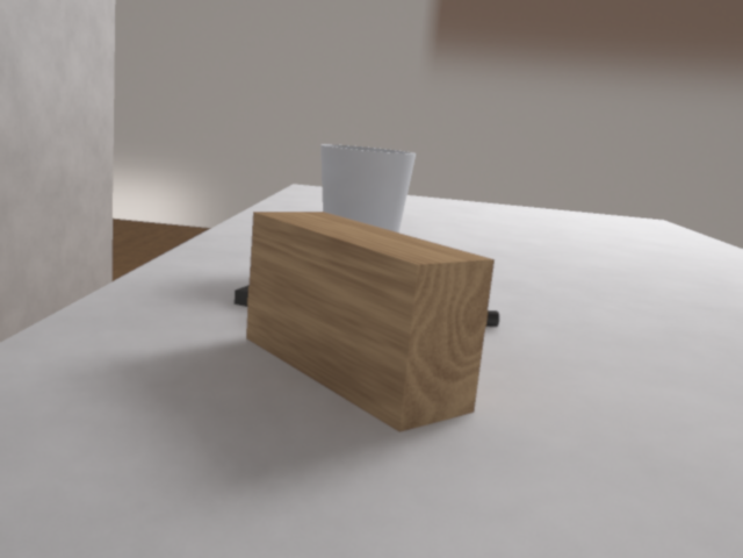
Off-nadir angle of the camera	77°
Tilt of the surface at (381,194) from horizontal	84°
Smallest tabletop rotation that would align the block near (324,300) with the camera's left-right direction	52°
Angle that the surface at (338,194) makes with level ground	84°
